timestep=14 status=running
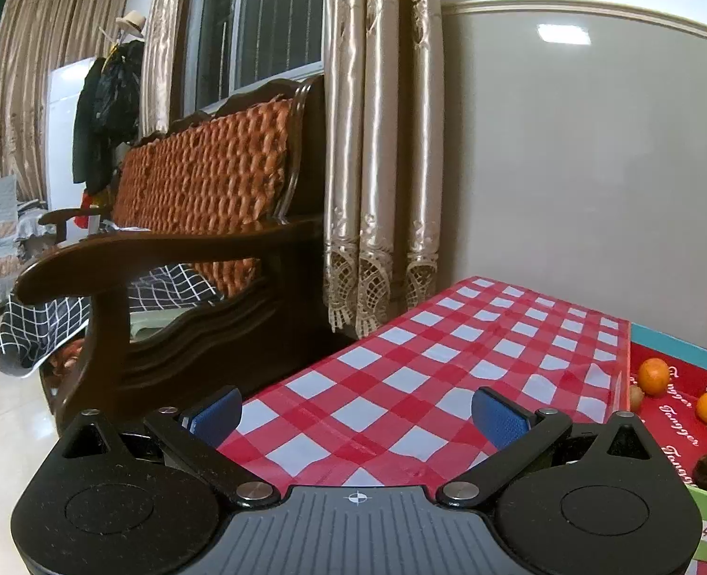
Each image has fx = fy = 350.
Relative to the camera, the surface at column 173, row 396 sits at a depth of 54.5 centimetres.
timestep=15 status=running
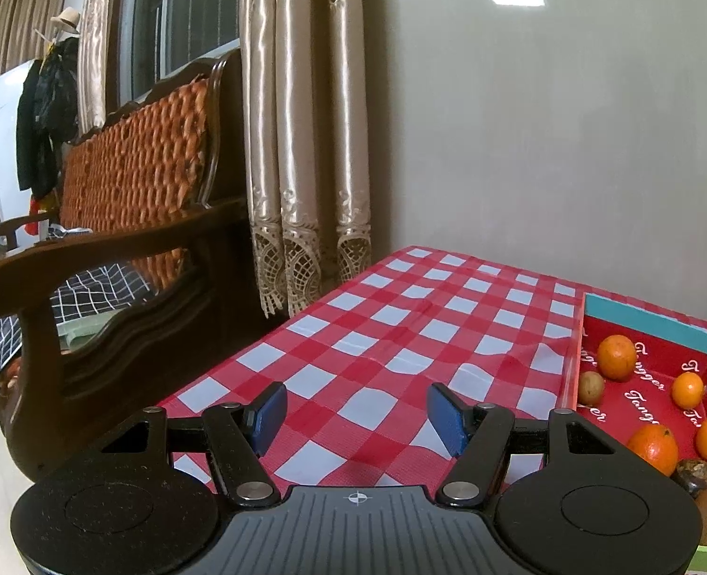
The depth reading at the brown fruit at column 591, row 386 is 20.6 centimetres.
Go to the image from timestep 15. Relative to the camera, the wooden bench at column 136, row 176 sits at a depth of 77.3 centimetres.
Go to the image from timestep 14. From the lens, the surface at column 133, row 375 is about 49.6 centimetres away.
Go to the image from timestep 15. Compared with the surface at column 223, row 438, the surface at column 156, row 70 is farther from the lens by 111.8 centimetres.
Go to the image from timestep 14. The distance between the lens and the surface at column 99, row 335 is 43.0 centimetres.
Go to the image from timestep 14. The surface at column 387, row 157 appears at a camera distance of 55.7 centimetres.
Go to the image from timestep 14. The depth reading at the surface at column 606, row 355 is 33.6 centimetres.
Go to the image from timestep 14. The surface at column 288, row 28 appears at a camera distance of 111.7 centimetres.
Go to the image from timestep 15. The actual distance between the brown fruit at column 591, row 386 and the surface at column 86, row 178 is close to 167.0 centimetres.
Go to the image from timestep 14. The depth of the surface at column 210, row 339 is 61.8 centimetres.
